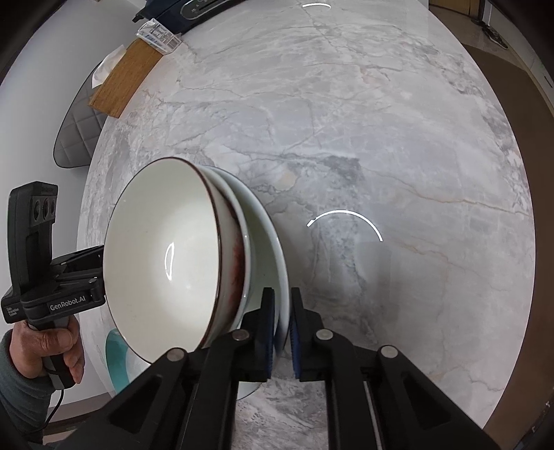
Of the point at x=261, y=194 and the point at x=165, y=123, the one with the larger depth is the point at x=165, y=123.
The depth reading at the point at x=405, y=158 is 127 mm.
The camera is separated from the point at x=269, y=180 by 165 mm.
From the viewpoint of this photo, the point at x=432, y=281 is 113 mm away.
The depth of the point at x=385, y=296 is 125 mm.
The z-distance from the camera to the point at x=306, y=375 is 64 mm.
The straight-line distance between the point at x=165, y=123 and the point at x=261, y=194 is 201 mm.
